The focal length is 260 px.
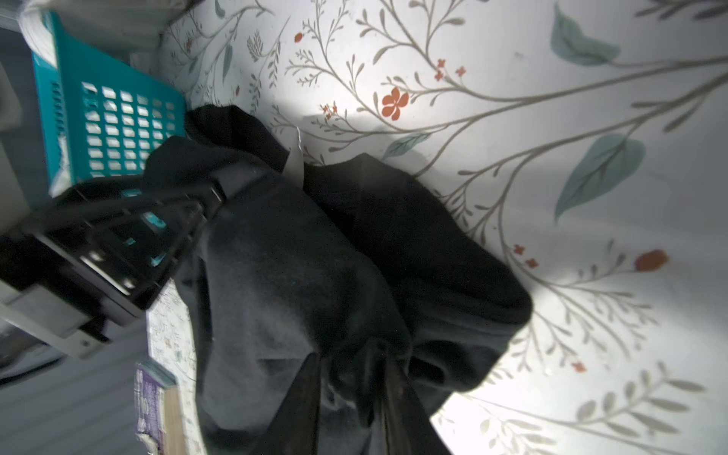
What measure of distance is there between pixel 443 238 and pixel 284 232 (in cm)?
7.9

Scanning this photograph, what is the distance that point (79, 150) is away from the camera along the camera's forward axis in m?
0.228

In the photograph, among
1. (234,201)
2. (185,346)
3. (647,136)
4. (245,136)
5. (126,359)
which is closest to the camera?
(647,136)

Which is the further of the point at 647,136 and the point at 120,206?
the point at 120,206

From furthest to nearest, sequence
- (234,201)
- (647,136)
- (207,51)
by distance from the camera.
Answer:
(207,51), (234,201), (647,136)

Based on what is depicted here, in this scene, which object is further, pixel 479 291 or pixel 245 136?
pixel 245 136

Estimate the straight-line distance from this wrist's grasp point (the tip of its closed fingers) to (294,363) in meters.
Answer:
0.037

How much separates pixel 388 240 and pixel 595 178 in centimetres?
8.4

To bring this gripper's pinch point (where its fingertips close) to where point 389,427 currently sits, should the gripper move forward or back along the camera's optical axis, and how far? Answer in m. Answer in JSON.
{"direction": "back", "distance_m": 0.027}

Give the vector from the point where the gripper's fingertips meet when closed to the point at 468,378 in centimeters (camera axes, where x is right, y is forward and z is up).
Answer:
(5.4, 2.2, -1.7)

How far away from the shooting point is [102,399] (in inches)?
22.27

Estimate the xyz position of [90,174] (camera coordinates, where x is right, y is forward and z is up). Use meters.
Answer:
(-0.245, 0.239, 0.041)

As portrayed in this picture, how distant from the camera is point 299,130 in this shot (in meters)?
0.187

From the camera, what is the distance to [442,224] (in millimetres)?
123

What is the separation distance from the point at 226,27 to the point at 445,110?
228 millimetres

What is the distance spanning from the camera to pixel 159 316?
47.4cm

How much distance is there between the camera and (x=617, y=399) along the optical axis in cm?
9.3

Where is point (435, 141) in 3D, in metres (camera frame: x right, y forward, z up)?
(0.041, 0.126, 0.037)

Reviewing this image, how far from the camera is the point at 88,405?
549mm

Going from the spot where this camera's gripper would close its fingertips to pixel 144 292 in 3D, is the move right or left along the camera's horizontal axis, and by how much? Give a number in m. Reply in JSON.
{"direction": "left", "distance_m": 0.116}

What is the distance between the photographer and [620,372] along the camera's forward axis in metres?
0.092

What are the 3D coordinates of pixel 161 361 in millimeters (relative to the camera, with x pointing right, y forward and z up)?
(-368, 494, -254)

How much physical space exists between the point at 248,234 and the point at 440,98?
11.5 cm

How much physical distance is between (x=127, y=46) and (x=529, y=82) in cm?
44.0

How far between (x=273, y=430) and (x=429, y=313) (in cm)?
7.6

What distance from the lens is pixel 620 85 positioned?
0.086 meters

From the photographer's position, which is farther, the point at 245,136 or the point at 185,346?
the point at 185,346
